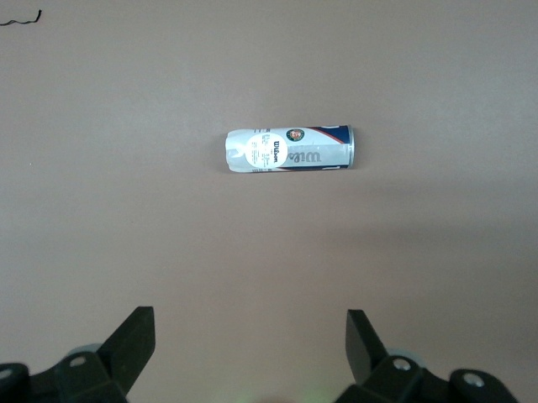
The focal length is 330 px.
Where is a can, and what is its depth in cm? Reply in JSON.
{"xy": [324, 147], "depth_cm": 53.0}
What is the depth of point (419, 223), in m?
0.616
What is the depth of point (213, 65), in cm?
58.7
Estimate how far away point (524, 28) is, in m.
0.549
